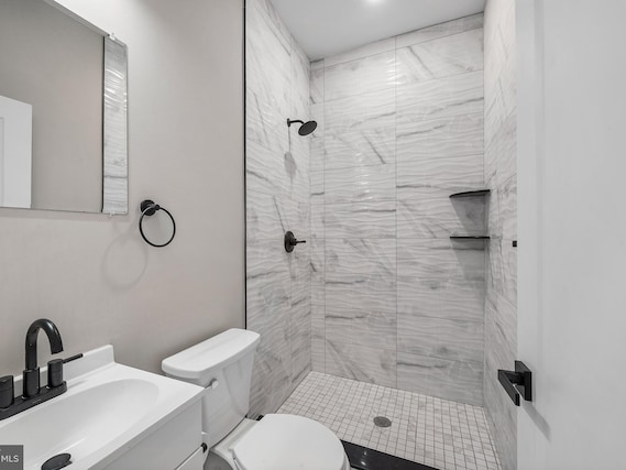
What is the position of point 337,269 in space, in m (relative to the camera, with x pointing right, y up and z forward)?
(0.19, -0.28, 2.41)

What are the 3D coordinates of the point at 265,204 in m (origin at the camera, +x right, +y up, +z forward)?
(-0.30, 0.19, 1.81)

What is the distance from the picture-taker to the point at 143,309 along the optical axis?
1.04 m

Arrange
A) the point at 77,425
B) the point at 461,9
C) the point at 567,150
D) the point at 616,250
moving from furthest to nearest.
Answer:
the point at 461,9 > the point at 77,425 > the point at 567,150 > the point at 616,250

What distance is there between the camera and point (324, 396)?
2143 mm

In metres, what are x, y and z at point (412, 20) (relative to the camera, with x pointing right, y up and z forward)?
(0.69, 1.50, 2.06)

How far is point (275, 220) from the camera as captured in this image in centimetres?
193

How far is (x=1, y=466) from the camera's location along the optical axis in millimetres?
574

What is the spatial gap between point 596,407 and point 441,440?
5.55 feet

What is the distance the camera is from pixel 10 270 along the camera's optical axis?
2.32 feet

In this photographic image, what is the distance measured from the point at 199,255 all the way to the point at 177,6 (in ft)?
3.49

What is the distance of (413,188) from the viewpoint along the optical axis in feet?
7.15

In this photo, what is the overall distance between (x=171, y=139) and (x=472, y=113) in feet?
6.33

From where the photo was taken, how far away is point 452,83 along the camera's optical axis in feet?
6.84

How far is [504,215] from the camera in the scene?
1.52m

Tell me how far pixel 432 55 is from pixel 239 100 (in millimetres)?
1484

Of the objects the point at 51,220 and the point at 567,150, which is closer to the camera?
the point at 567,150

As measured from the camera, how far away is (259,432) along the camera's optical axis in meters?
1.13

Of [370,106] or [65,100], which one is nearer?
[65,100]

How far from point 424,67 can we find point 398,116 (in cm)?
36

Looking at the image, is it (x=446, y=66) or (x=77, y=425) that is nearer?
(x=77, y=425)

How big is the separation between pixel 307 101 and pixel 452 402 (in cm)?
255

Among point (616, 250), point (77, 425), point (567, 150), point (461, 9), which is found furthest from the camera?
point (461, 9)
